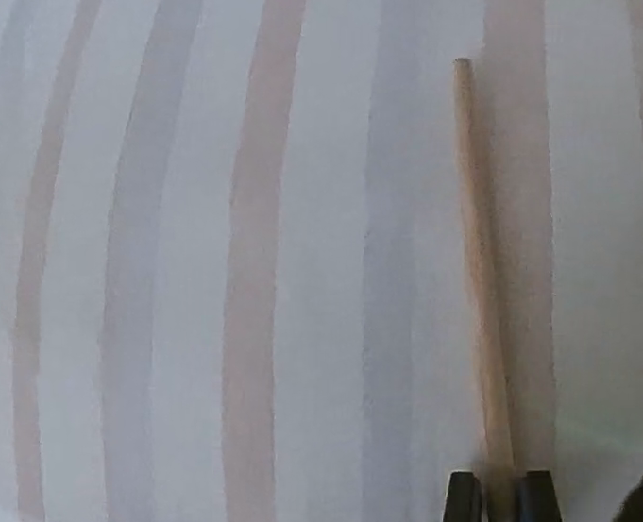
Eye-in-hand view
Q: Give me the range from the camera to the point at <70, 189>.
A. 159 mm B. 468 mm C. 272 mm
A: A.
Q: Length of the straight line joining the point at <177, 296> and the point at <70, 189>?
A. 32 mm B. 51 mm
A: B.
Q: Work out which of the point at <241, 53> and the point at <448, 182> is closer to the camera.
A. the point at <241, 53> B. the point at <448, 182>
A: B.
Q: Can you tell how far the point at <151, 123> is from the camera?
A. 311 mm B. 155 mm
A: B.
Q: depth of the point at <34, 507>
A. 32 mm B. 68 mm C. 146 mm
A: C.
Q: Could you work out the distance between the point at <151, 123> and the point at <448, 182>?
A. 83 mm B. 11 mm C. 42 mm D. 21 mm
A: A.
